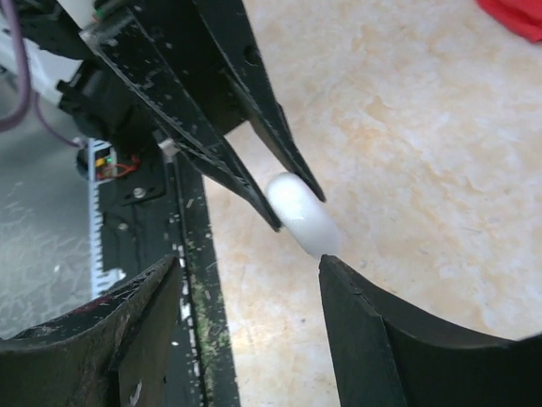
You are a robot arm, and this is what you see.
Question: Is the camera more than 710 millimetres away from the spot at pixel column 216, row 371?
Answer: No.

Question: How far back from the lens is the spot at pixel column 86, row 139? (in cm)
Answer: About 56.0 centimetres.

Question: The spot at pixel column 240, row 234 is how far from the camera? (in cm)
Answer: About 45.3 centimetres.

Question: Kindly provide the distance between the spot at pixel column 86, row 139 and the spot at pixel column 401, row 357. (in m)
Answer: About 0.595 metres.

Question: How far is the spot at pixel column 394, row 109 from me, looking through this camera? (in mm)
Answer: About 471 millimetres.

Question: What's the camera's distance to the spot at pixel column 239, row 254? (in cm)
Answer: About 44.4 centimetres.

